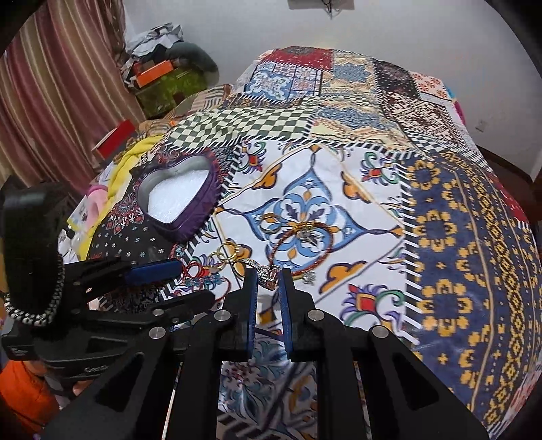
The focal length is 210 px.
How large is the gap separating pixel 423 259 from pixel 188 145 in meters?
0.347

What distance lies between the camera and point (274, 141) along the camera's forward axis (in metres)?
0.236

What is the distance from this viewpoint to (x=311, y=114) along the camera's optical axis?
0.882 ft

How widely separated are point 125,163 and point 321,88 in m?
0.569

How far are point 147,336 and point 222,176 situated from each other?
0.718 feet

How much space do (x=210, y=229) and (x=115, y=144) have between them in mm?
1143

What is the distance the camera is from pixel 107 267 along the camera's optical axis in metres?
0.148

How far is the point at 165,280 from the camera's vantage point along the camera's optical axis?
0.183 metres

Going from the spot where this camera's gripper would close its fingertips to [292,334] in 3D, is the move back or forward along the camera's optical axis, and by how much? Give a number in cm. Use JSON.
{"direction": "back", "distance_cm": 5.9}

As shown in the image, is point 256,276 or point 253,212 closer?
point 256,276

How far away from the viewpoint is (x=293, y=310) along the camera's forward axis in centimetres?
8.1

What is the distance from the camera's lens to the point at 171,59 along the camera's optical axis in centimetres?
106.6

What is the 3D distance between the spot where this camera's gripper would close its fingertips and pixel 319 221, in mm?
87

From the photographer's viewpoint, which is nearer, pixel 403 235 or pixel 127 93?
pixel 403 235

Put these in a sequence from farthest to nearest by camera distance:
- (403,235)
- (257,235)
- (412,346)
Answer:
(257,235) → (403,235) → (412,346)

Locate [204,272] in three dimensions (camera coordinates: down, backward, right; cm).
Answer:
(4.4, -18.3, -5.5)

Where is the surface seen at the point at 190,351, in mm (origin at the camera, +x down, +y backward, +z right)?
(42, -57, -24)

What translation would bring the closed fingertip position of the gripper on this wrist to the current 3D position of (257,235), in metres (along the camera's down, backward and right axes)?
(-0.026, -0.067, -0.007)

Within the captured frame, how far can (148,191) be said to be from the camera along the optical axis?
23.3 cm

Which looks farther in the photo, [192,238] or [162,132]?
[162,132]

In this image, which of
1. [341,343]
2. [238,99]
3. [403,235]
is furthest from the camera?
[238,99]

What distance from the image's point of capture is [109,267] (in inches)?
5.90

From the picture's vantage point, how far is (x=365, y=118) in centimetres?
28.3

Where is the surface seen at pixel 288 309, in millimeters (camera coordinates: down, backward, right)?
(36, -82, 10)

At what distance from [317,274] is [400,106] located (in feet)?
1.760

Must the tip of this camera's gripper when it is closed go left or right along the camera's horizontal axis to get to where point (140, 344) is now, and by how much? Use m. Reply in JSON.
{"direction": "left", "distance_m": 0.045}

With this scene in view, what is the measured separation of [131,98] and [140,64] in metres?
0.339
